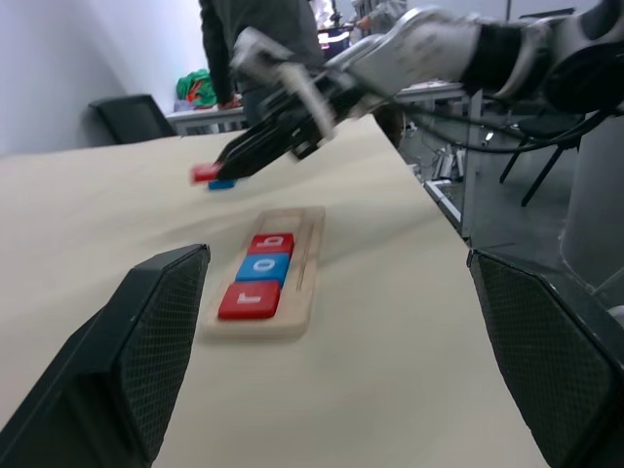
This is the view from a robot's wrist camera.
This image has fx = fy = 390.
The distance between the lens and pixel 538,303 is 2.8 inches.
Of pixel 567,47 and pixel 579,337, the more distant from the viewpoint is pixel 567,47.
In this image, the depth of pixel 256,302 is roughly 8.2 inches.
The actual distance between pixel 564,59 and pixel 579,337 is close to 12.3 inches.
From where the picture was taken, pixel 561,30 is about 11.5 inches away.
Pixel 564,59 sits 11.3 inches from the camera.
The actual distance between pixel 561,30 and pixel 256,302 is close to 12.1 inches.
